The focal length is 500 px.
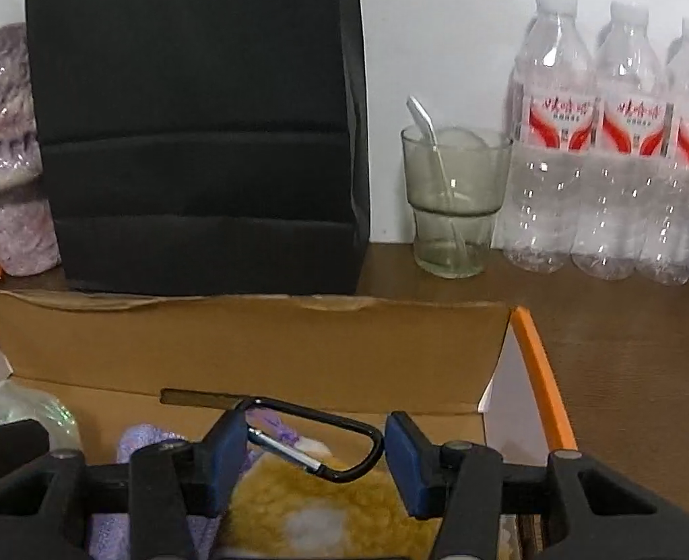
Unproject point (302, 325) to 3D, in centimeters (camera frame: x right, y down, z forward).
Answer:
(-2.0, 2.2, 24.3)

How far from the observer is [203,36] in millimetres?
292

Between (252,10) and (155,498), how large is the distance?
0.957 feet

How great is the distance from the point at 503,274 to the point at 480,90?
0.15 m

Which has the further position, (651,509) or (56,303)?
(56,303)

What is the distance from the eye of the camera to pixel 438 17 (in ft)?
1.19

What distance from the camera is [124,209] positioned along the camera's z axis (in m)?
0.36

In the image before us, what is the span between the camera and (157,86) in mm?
313

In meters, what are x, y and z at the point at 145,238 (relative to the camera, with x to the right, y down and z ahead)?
(-0.155, -0.034, 0.369)

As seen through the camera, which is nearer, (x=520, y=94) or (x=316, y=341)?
(x=316, y=341)

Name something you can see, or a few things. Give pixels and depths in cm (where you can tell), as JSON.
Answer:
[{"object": "black paper bag", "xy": [199, 87], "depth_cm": 31.0}, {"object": "black carabiner", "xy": [314, 436]}, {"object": "yellow plush toy", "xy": [314, 512], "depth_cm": 15.0}, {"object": "open cardboard box", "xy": [240, 335], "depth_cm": 25.0}]

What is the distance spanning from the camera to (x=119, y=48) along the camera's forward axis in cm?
30.4

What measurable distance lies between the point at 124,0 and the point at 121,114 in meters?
0.09

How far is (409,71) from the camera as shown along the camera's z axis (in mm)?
390

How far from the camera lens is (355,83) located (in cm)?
31.9

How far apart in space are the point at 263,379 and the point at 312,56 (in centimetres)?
19.1

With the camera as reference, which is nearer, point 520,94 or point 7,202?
point 520,94

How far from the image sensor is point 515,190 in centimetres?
37.3
